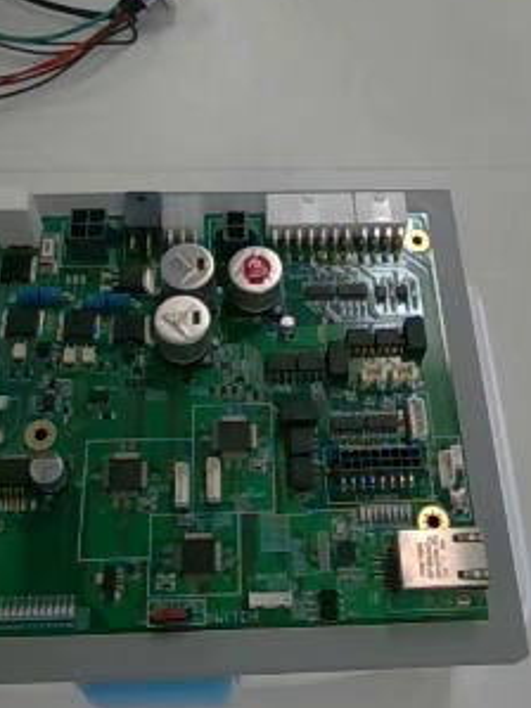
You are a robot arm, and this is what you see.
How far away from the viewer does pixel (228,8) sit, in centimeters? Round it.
58 cm
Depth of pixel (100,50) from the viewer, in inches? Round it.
22 in
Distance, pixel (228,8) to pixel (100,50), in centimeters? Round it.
9 cm
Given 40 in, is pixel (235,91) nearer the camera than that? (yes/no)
Yes
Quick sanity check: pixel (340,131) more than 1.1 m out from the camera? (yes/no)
No
